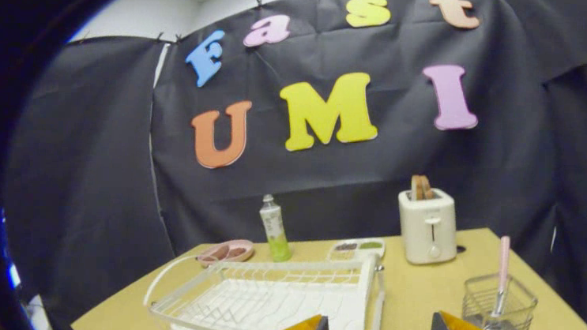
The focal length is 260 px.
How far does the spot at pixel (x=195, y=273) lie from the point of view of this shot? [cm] 73.3
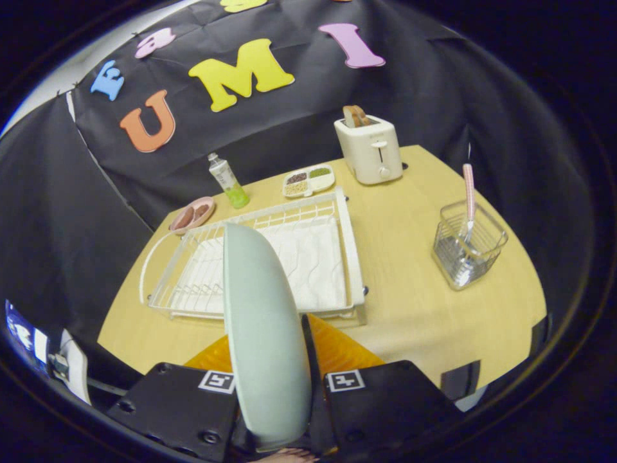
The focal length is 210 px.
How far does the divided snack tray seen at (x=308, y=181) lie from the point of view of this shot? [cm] 65.9
